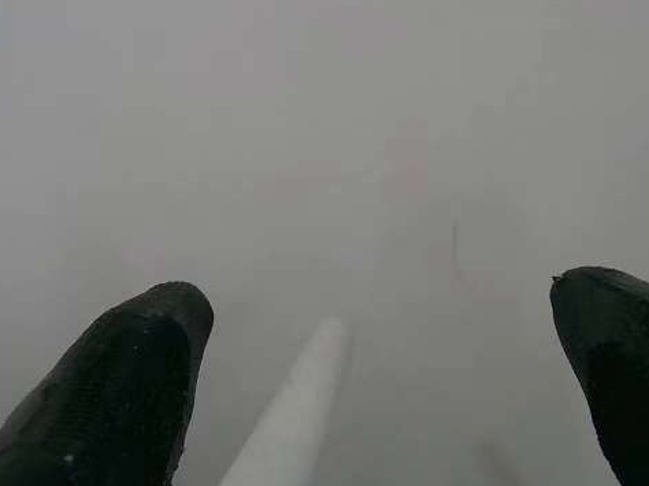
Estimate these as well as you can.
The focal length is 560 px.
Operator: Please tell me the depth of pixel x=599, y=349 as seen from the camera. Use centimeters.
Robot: About 8.2 cm.
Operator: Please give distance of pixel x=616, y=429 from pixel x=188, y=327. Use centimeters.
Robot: About 6.5 cm.
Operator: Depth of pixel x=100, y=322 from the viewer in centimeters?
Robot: About 8.4 cm.
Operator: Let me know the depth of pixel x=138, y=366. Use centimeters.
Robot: About 7.8 cm.
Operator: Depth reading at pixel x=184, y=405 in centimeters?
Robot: About 8.2 cm.
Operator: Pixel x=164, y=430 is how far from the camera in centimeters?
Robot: About 7.6 cm.
